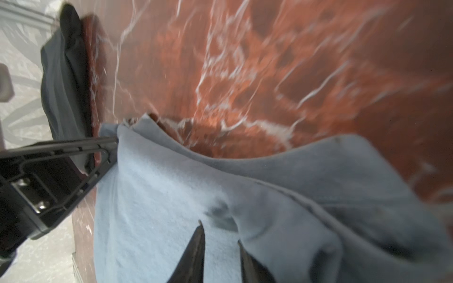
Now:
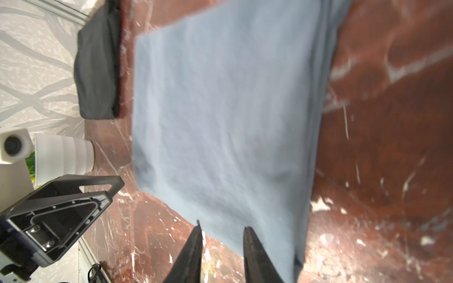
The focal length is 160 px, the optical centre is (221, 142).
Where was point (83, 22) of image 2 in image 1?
[49, 28]
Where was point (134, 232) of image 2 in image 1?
out of view
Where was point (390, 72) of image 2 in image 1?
out of view
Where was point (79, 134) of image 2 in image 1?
hidden
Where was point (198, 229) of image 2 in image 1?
on the gripper
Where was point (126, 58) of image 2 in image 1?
[96, 108]
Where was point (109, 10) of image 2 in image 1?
[68, 44]
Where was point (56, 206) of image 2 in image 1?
moved
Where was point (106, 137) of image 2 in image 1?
hidden
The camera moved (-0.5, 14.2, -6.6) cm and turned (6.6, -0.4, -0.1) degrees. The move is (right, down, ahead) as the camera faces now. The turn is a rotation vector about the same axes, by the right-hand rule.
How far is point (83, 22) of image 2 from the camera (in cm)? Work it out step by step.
In image 1: (49, 28)
Lens distortion: small, but non-square pixels can throw off triangulation
Depth ≈ 57.2 cm
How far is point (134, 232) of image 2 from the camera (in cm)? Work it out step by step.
In image 1: out of view, so can't triangulate
Depth ≈ 31.5 cm
